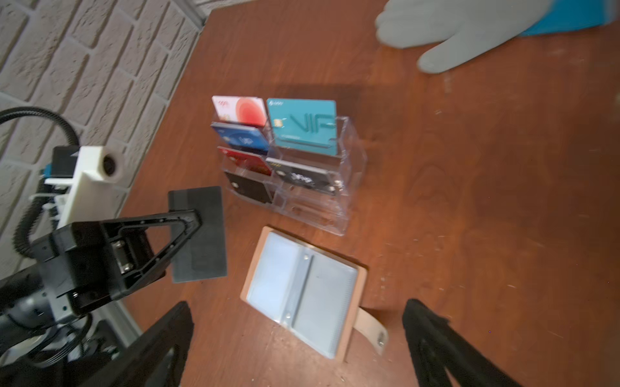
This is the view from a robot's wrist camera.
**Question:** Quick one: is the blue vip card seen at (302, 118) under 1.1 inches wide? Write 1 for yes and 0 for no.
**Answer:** 0

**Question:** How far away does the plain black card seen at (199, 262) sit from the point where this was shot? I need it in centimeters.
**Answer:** It's roughly 21.6 centimeters from the lens.

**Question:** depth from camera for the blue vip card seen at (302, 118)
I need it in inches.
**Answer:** I'd say 9.4 inches.

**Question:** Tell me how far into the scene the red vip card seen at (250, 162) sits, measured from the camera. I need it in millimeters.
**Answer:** The red vip card seen at (250, 162) sits about 317 millimeters away.

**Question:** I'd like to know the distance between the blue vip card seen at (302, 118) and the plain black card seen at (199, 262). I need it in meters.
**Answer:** Roughly 0.175 meters.

